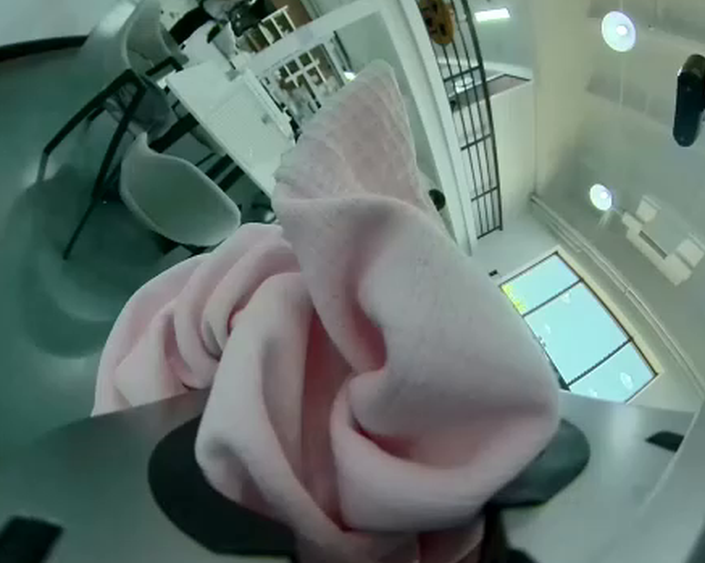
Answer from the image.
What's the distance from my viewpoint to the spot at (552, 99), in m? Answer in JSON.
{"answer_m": 3.0}
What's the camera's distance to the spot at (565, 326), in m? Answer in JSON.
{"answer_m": 4.0}
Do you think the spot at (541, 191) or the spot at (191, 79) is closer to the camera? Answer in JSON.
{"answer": "spot at (191, 79)"}
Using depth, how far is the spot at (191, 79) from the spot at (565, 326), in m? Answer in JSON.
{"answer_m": 6.2}
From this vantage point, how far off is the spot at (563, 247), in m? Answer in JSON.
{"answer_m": 4.4}
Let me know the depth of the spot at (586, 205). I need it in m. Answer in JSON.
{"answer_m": 4.2}
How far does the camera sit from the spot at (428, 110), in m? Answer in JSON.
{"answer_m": 3.0}
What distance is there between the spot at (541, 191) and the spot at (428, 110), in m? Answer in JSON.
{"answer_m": 3.9}
